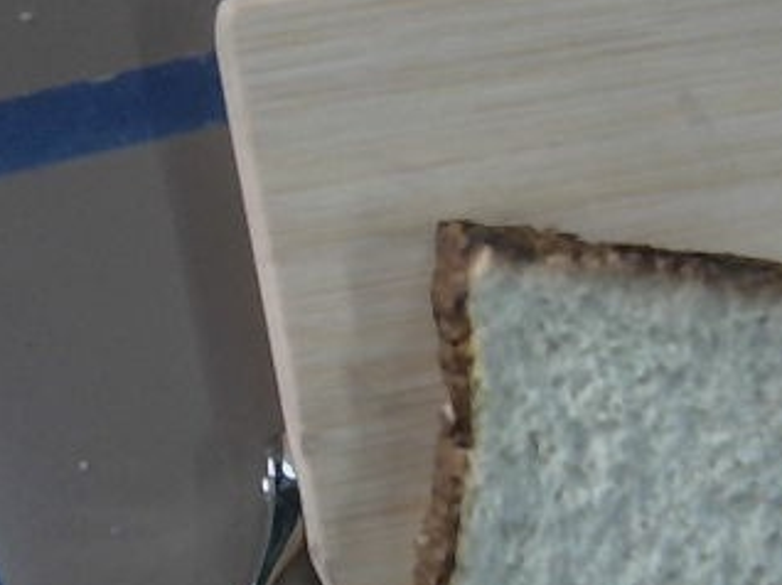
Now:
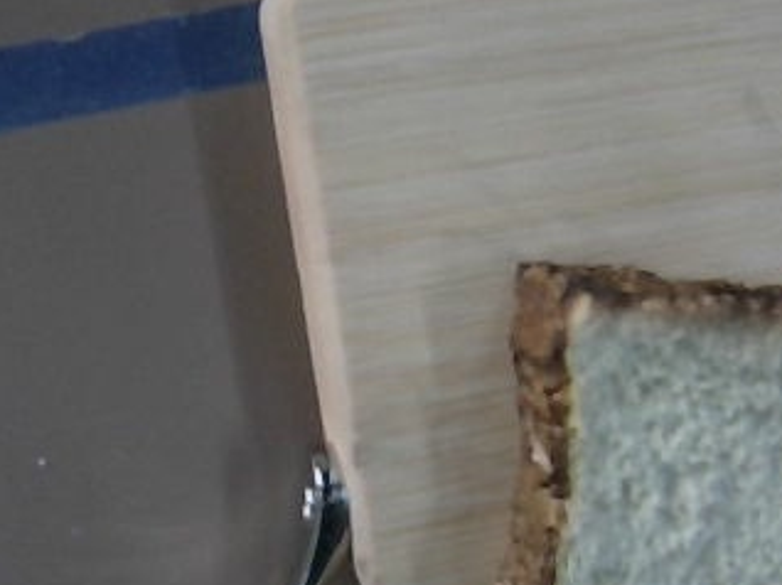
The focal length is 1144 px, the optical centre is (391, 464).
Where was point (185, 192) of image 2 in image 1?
[207, 215]
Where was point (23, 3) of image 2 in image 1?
[59, 51]
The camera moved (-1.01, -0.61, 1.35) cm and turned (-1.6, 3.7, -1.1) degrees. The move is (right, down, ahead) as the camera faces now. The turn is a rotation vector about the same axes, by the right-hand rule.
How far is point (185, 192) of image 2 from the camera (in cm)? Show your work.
Same point in image 1: (207, 215)
Lens distortion: small
Corrected for the turn = (207, 215) rotated by (1.6, -3.7, 1.1) degrees = (134, 174)
Shift in x = 134 − 185 = -51 px
Pixels from centre = 134 − 391 = -257 px
Depth = (focal length × move right − pixels from centre × move ahead) / shift = (1144 × (-1.01) − (-257) × 1.35) / (-51) = (-1155.44 − (-346.95)) / (-51) = -808.49 / (-51) = 15.9 cm
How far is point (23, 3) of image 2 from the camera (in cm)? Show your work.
Same point in image 1: (59, 51)
Lens distortion: small
Corrected for the turn = (59, 51) rotated by (1.6, -3.7, 1.1) degrees = (-18, -2)
Shift in x = -18 − 23 = -41 px
Pixels from centre = -18 − 391 = -409 px
Depth = (focal length × move right − pixels from centre × move ahead) / shift = (1144 × (-1.01) − (-409) × 1.35) / (-41) = (-1155.44 − (-552.15)) / (-41) = -603.29 / (-41) = 14.7 cm
